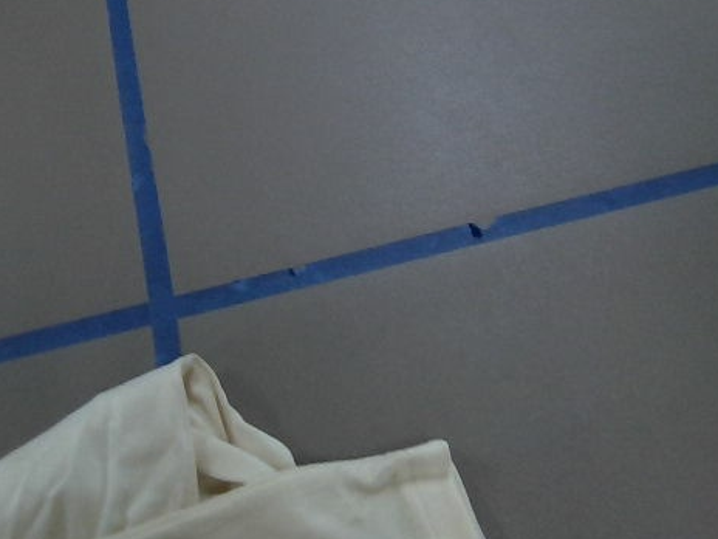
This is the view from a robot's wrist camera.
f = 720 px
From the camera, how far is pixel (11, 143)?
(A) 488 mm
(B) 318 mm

B

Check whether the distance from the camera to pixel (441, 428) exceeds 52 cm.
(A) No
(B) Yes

A

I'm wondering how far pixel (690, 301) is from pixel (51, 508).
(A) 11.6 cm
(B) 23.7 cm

B

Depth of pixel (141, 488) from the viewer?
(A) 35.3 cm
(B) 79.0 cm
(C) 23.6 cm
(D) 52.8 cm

C

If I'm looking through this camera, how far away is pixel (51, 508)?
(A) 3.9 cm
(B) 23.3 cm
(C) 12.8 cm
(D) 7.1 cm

B

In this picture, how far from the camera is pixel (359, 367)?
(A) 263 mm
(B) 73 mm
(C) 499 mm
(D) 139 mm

A

